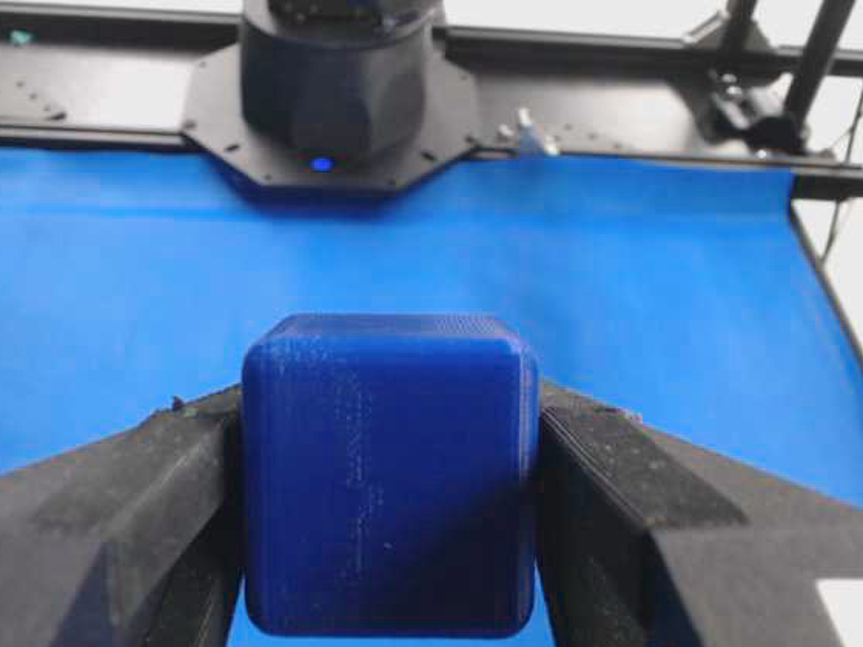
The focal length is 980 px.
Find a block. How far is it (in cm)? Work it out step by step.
Pixel: (392, 476)
Endpoints: (242, 476), (532, 476)
Span in pixels = 532 − 242 = 290 px
Actual span ≈ 3.8 cm
Distance = focal length × actual span / span in pixels = 980 × 3.8 / 290 = 12.8 cm
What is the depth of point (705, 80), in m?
0.791
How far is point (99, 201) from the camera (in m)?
0.626
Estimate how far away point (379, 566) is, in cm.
12.9
